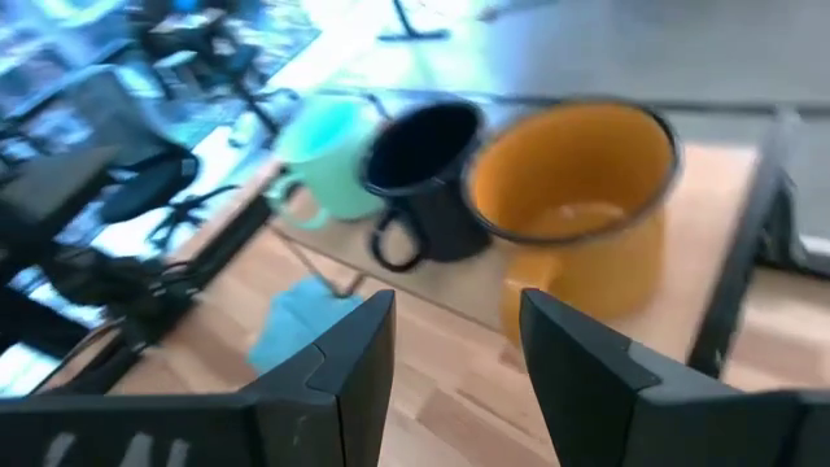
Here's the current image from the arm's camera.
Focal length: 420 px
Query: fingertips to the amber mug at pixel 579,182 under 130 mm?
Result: no
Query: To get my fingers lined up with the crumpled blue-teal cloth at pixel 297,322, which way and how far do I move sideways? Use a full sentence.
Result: Measured left/right from the fingertips, the crumpled blue-teal cloth at pixel 297,322 sits 16.1 cm to the left.
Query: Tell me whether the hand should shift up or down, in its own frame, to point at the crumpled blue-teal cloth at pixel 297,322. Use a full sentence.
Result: In gripper coordinates, the vertical direction toward the crumpled blue-teal cloth at pixel 297,322 is down.
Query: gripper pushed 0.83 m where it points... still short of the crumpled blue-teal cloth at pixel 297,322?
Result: no
